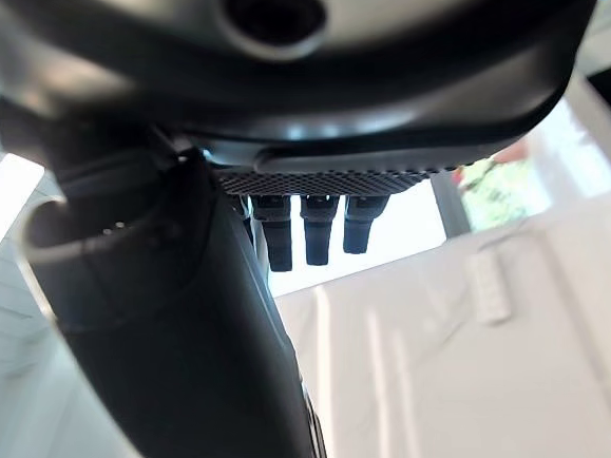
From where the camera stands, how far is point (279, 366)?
0.235 ft

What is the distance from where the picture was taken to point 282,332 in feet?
0.264

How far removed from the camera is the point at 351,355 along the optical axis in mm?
827

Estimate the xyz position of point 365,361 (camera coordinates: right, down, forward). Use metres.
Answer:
(0.153, 0.338, 0.807)

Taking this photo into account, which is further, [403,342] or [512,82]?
[403,342]

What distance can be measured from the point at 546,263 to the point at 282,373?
86.1cm

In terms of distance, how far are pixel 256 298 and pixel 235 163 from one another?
0.097 feet

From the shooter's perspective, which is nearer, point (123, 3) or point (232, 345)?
point (123, 3)

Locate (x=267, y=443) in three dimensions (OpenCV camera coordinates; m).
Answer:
(-0.008, 0.046, 0.068)

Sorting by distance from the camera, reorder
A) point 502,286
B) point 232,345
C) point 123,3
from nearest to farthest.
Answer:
point 123,3 → point 232,345 → point 502,286

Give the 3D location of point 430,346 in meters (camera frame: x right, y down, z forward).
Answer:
(0.300, 0.284, 0.764)

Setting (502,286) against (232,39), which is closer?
(232,39)

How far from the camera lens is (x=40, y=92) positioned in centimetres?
4.7

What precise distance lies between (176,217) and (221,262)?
1.2 cm

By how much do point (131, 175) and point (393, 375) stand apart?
836 millimetres

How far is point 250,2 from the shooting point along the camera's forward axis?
4.3cm

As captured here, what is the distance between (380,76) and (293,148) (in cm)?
2.1

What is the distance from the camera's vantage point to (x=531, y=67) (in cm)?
5.1

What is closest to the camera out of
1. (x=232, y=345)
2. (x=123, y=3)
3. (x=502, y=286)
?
(x=123, y=3)

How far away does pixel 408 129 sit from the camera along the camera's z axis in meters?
0.060

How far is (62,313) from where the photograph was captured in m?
0.053

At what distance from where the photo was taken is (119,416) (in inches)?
2.29
